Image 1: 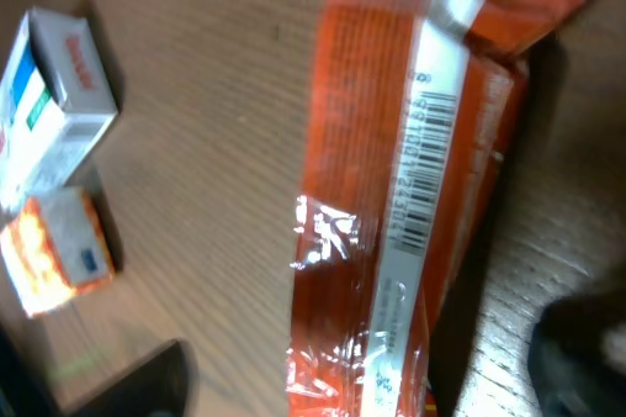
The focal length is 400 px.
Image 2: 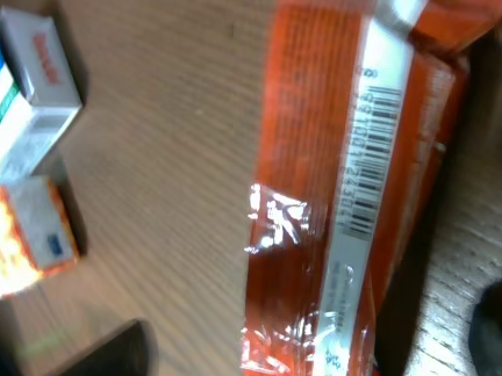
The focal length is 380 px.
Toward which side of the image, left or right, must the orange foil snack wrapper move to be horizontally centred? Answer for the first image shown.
Right.
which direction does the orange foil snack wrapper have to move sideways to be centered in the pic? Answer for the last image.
Right.
